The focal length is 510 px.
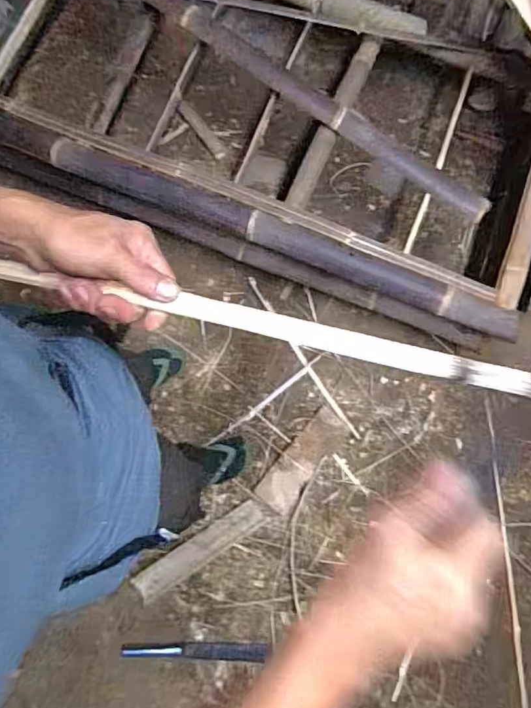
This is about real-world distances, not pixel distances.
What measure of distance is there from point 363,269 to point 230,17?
68.4 cm

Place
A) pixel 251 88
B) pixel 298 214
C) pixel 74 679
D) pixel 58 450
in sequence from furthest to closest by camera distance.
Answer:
pixel 251 88, pixel 74 679, pixel 298 214, pixel 58 450

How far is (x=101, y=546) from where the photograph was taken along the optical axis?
0.500 metres

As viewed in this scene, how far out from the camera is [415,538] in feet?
1.048

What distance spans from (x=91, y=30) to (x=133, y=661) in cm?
173.4

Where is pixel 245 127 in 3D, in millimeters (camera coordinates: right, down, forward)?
(-56, -671, 1469)

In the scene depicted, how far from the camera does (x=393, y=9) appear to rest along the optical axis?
1150 millimetres

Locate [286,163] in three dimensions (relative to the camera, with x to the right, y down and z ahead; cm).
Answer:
(6.4, -56.6, 147.4)

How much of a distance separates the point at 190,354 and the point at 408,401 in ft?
2.014

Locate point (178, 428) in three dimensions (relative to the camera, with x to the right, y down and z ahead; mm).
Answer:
(-231, 194, 1384)

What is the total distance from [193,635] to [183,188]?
1.094 m

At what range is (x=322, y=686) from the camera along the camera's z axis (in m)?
1.347

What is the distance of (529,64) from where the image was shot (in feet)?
3.710

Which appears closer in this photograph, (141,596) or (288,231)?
(288,231)

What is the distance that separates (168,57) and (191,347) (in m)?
0.847

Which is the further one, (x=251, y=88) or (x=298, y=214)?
(x=251, y=88)

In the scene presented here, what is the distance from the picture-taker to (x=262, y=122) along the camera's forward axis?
1.240 meters

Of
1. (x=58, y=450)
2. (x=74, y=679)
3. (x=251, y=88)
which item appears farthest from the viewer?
(x=251, y=88)

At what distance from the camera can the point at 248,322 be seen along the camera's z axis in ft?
1.306

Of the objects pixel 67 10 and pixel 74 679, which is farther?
pixel 67 10

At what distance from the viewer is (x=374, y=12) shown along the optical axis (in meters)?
1.153

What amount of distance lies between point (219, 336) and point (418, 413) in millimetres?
585

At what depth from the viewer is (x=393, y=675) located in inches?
51.46
